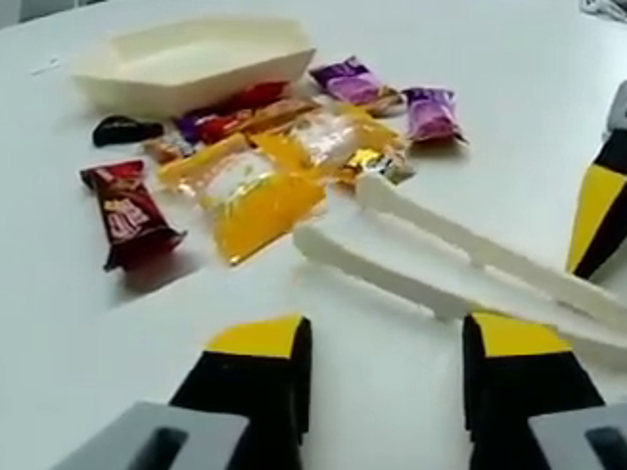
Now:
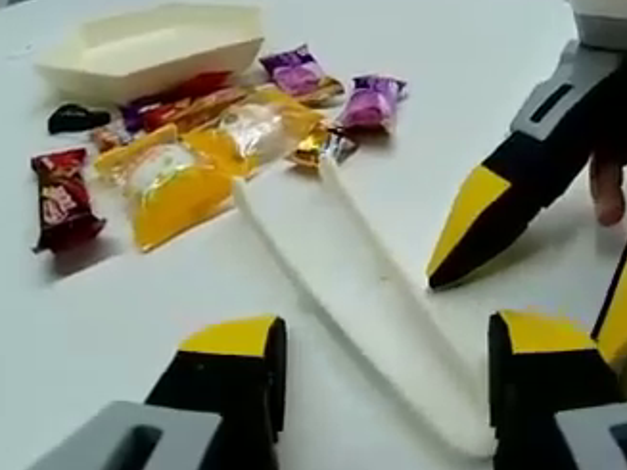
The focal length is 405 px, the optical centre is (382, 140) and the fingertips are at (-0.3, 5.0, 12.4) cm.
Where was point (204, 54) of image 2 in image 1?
[259, 64]
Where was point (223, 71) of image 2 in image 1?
[280, 82]
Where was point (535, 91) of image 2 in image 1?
[621, 89]
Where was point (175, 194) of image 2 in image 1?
[261, 203]
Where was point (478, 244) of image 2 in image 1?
[604, 238]
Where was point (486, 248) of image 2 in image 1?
[610, 241]
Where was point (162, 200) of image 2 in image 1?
[247, 209]
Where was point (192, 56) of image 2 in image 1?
[248, 66]
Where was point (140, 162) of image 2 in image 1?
[216, 171]
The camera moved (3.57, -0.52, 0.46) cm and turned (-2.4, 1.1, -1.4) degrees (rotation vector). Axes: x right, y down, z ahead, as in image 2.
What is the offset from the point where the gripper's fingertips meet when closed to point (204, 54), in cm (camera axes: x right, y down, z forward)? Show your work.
Match in image 1: (259, 64)
Lens distortion: too large to triangulate
Depth by eye ≈ 25.4 cm
Right of the camera ≈ -12.2 cm
Down from the camera ≈ -5.8 cm
Offset = (right, down, depth) - fingertips = (-12.2, -5.8, 25.4) - (-0.3, 5.0, 12.4) = (-11.9, -10.8, 13.0) cm
Between the fingers? no
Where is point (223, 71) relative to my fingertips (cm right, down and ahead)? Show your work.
Match in image 1: (280, 82)
Lens distortion: too large to triangulate
Depth by eye ≈ 25.3 cm
Right of the camera ≈ -10.6 cm
Down from the camera ≈ -4.5 cm
Offset = (right, down, depth) - fingertips = (-10.6, -4.5, 25.3) - (-0.3, 5.0, 12.4) = (-10.3, -9.5, 12.9) cm
Between the fingers? no
